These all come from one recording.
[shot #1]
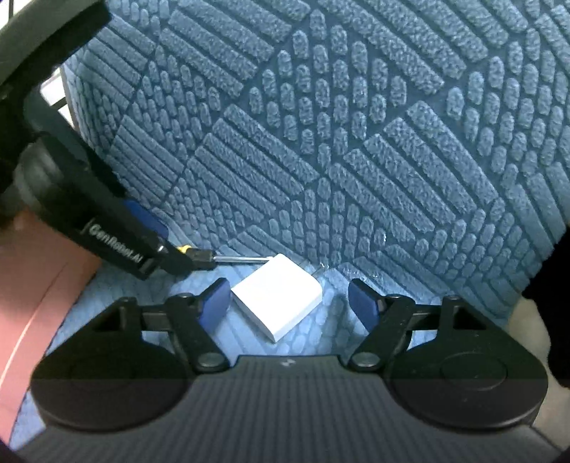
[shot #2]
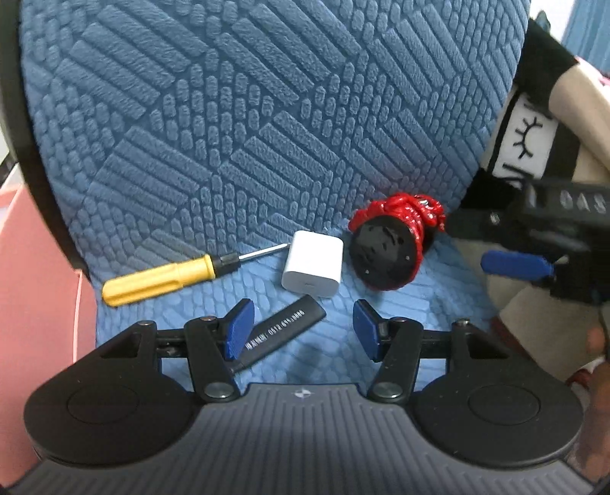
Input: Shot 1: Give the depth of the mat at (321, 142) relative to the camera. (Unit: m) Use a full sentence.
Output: The camera sees the mat at (321, 142) at a depth of 0.135 m.
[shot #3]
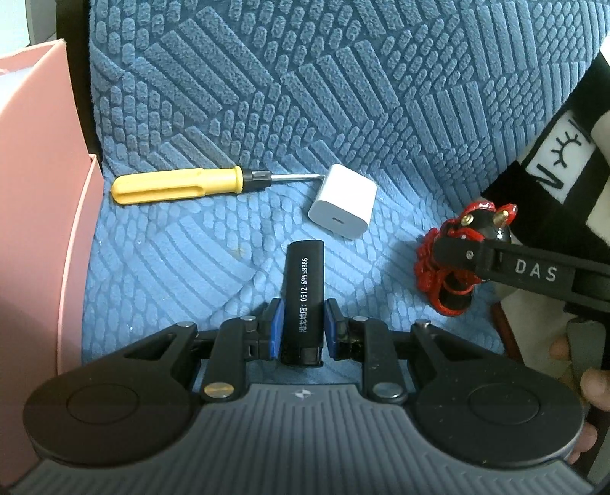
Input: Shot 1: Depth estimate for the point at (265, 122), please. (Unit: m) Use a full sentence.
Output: The depth of the point at (265, 122) is 0.136 m.
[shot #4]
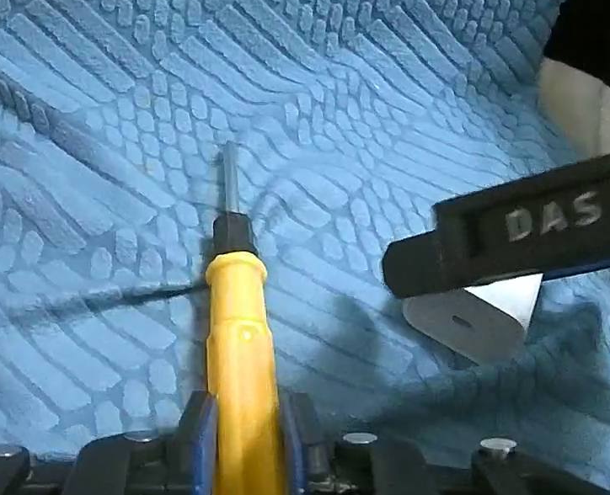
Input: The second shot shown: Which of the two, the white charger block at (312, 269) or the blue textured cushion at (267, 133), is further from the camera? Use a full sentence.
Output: Between the white charger block at (312, 269) and the blue textured cushion at (267, 133), the one lying at greater depth is the white charger block.
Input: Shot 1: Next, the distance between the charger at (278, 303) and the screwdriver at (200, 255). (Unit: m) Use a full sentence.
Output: Measured point to point, the charger at (278, 303) and the screwdriver at (200, 255) are 0.079 m apart.
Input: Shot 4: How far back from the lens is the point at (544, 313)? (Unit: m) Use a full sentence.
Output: The point at (544, 313) sits 0.243 m from the camera.
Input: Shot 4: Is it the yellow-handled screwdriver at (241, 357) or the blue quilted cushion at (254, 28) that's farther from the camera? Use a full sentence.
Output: Comparing how far the yellow-handled screwdriver at (241, 357) and the blue quilted cushion at (254, 28) are from the camera, the farther is the blue quilted cushion.
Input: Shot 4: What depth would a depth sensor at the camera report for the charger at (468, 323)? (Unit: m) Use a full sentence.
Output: Judging by eye, the charger at (468, 323) is 0.193 m from the camera.
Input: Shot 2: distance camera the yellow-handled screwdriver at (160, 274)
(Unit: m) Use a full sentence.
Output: The camera is separated from the yellow-handled screwdriver at (160, 274) by 0.191 m.
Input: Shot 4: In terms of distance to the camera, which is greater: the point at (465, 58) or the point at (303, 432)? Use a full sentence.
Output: Between the point at (465, 58) and the point at (303, 432), the more distant from the lens is the point at (465, 58).
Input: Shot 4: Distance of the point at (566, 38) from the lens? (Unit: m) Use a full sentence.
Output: The photo places the point at (566, 38) at a depth of 0.347 m.
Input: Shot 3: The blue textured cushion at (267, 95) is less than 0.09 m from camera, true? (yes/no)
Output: No.
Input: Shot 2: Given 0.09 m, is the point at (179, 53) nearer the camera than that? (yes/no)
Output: No.
